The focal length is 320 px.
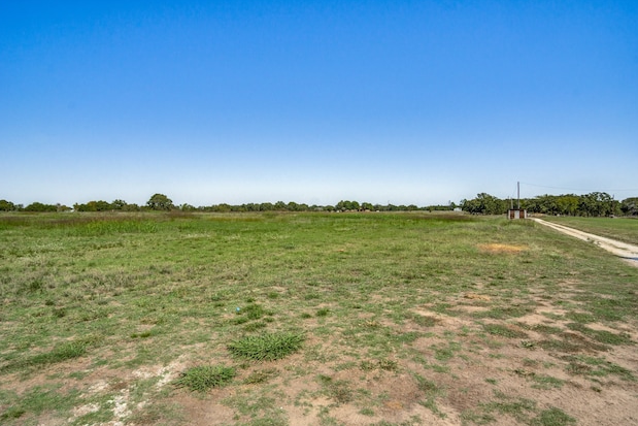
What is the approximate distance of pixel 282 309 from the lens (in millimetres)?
6911

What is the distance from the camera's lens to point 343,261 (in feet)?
43.4

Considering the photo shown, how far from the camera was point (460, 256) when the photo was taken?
14.6m

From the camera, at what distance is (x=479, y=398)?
3.54m

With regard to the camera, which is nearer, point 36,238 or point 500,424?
point 500,424

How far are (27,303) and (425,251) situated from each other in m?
15.1

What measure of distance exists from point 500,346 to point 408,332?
138 centimetres

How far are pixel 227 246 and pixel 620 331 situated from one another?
56.7 feet

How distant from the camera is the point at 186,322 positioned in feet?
20.4

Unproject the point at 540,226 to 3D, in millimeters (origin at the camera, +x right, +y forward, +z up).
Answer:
(27009, 38761, -1684)

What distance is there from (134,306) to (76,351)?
2491 millimetres

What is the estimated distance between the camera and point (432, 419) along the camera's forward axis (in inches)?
127

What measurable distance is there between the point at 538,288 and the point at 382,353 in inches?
247

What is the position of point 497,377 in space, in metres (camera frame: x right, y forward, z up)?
(2.24, 3.99, -2.06)

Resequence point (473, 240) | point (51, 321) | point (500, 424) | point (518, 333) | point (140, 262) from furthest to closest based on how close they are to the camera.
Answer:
point (473, 240), point (140, 262), point (51, 321), point (518, 333), point (500, 424)

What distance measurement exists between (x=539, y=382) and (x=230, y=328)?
4718mm

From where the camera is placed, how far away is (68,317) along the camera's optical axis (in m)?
6.61

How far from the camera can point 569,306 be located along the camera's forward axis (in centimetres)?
675

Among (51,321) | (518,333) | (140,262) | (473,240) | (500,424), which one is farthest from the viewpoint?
(473,240)

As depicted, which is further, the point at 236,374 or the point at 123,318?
the point at 123,318

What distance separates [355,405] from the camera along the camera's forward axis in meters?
3.46

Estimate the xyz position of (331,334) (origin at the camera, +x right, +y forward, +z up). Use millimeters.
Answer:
(215, 5465, -2087)

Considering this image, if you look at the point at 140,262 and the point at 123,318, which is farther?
the point at 140,262
